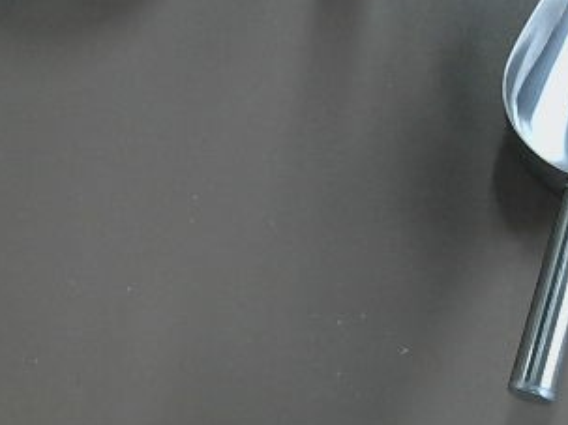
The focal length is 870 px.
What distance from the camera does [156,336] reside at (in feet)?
1.365

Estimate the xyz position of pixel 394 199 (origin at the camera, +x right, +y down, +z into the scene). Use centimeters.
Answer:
(5.3, -0.6, 41.6)

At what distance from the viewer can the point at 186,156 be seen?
1.440 ft

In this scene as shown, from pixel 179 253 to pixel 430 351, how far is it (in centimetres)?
12.9

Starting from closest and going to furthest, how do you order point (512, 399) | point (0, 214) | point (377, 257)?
point (512, 399), point (377, 257), point (0, 214)

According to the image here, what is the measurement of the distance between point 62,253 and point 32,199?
33 millimetres

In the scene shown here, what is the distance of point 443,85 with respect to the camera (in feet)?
1.406

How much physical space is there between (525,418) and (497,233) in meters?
0.087

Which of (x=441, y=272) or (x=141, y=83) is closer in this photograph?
(x=441, y=272)

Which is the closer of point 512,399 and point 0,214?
point 512,399

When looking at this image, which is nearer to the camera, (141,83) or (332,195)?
(332,195)

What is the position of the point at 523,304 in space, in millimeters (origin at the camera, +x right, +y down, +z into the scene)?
(111, 43, 393)

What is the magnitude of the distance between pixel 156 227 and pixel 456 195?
146 mm

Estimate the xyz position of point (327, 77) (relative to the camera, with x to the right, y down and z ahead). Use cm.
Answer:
(2.2, -6.8, 43.9)

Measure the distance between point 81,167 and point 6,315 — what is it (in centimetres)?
8.0

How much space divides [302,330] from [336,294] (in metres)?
0.023

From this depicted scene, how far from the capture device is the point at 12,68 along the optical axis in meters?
0.467

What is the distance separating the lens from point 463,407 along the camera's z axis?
0.384m

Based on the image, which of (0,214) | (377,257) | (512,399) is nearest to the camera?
(512,399)

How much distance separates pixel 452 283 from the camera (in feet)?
1.315

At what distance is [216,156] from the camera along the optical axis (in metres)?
0.436

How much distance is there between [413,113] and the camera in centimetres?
42.7

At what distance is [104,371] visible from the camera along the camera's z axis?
1.363 ft
